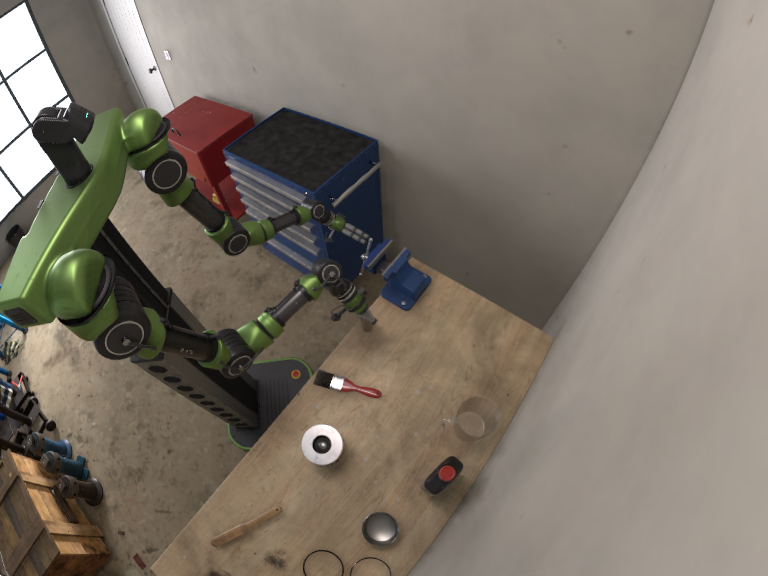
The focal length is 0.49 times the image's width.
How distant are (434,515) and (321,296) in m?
1.663

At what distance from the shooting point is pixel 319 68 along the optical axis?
1583 mm

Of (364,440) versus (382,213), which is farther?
(382,213)

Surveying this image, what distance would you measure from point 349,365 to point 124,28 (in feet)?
11.825

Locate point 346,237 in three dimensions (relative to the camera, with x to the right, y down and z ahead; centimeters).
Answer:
(-19.7, -26.5, 197.1)

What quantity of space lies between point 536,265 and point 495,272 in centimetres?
27.4

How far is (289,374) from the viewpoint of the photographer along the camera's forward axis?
1.865 meters

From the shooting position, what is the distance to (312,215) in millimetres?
1341

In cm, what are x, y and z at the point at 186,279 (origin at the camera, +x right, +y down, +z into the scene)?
(-144.8, -6.2, 252.3)

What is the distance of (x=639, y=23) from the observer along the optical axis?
2.276 ft

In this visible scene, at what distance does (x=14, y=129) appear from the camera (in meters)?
2.334

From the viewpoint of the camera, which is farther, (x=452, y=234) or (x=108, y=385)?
(x=108, y=385)

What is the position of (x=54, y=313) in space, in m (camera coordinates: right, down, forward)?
(-0.538, 0.042, 0.454)

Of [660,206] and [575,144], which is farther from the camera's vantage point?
[575,144]

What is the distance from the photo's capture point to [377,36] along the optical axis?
1.273 metres

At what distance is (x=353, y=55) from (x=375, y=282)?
1419mm

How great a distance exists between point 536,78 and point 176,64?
2.648 meters

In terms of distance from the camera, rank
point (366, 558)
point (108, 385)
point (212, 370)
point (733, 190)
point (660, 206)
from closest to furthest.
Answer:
1. point (733, 190)
2. point (660, 206)
3. point (366, 558)
4. point (212, 370)
5. point (108, 385)

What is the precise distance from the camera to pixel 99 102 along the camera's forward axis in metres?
3.049

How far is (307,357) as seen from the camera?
7.176 feet

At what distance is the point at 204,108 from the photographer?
7.330 ft

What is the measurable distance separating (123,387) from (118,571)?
123.2cm

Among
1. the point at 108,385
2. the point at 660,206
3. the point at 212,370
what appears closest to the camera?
the point at 660,206
